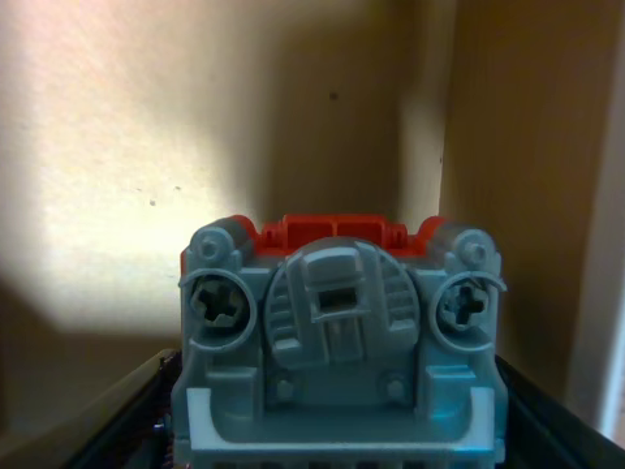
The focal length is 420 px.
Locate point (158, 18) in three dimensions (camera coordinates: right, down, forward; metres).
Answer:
(-0.056, -0.078, 0.154)

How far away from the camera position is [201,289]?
0.068 meters

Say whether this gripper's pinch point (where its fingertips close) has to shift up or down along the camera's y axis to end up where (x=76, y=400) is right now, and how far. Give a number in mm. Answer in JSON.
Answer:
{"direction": "down", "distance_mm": 36}

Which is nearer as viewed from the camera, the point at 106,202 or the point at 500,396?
the point at 500,396

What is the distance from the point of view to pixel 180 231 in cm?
16.9

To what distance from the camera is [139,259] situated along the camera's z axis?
0.170 metres

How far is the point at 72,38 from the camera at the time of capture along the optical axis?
154 millimetres

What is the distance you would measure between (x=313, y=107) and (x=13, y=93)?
0.110 m

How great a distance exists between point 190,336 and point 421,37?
0.466 feet

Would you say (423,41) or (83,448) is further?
(423,41)

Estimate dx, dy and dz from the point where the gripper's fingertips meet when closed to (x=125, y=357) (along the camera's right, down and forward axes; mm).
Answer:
(-80, 17, 83)

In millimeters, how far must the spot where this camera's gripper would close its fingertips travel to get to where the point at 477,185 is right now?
83

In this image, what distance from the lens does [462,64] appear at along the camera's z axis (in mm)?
151

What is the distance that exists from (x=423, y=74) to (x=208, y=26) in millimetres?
82

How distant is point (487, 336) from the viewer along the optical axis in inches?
2.70

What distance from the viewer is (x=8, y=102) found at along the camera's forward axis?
15.7cm

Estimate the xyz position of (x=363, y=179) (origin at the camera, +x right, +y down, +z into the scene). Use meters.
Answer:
(0.021, -0.022, 0.168)

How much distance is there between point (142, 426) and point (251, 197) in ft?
0.345

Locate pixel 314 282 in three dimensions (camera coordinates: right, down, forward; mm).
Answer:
(0, 7, 66)

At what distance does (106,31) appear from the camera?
0.506 feet

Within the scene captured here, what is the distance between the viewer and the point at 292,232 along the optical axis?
0.296ft

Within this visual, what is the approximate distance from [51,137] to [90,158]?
16 millimetres

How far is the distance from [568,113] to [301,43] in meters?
0.100

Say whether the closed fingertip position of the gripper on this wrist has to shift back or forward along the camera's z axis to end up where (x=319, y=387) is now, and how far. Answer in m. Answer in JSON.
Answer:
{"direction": "back", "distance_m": 0.025}

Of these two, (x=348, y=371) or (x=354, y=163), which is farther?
(x=354, y=163)
